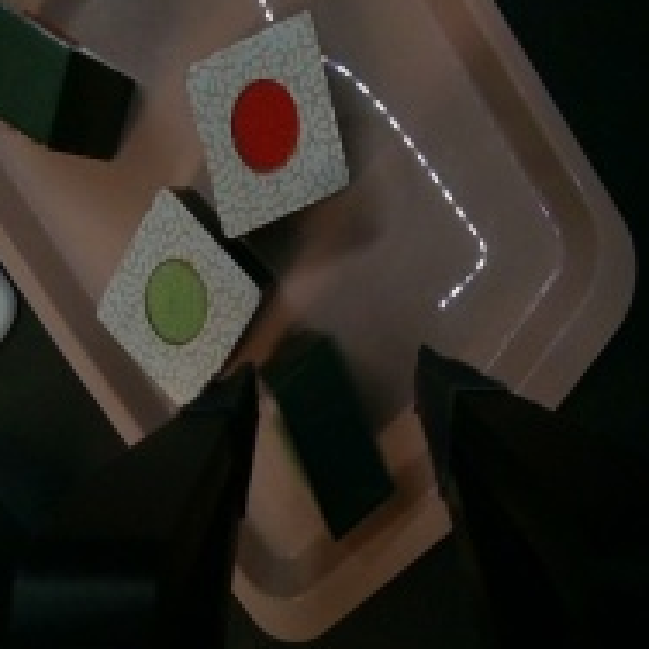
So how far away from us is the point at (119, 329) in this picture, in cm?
roughly 15.1 centimetres
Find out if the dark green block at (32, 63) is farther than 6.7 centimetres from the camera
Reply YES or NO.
YES
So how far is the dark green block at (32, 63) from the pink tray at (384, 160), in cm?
roughly 9.8 centimetres
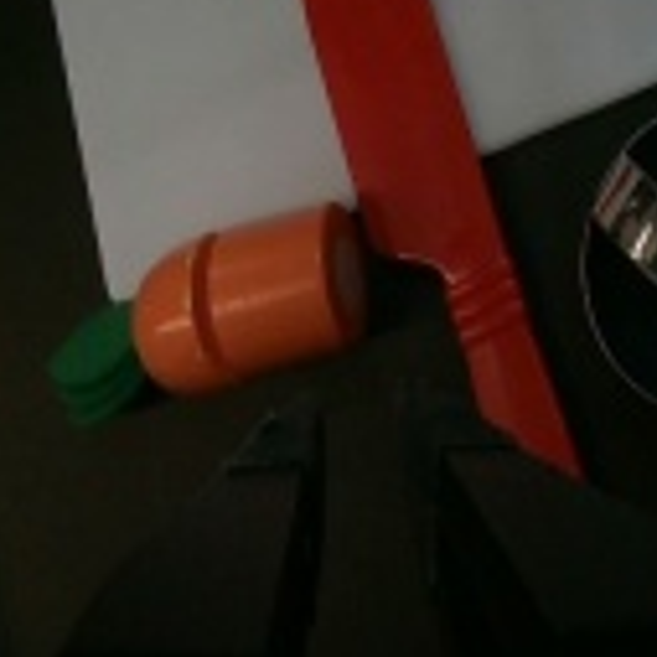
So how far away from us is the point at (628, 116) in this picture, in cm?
roughly 21.8 centimetres
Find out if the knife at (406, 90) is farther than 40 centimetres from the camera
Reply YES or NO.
NO
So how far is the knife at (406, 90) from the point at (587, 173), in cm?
roughly 5.5 centimetres
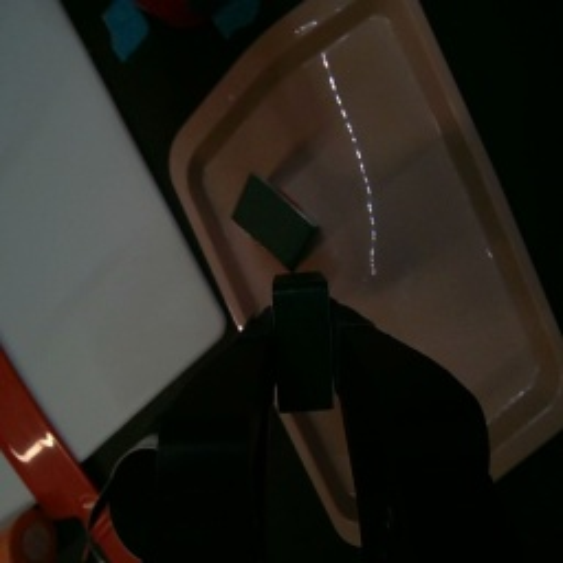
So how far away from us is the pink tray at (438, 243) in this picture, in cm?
roughly 18.9 centimetres
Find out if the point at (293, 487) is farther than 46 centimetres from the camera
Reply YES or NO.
NO
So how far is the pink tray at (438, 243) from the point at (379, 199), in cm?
roughly 3.7 centimetres
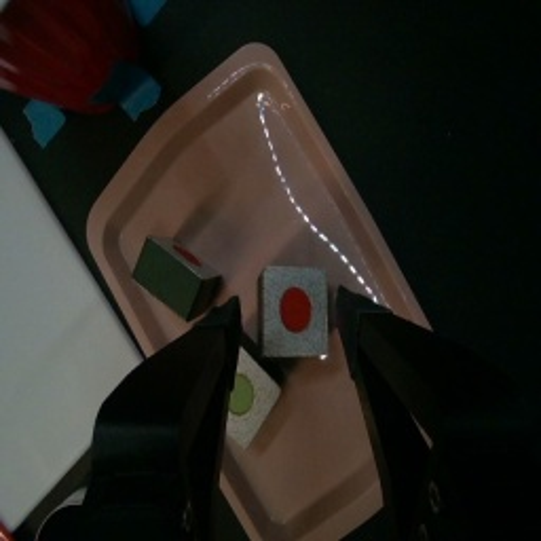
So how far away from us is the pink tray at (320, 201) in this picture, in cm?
roughly 20.6 centimetres
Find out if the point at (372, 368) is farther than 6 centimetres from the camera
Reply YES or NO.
YES
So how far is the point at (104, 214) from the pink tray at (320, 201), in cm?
roughly 13.5 centimetres
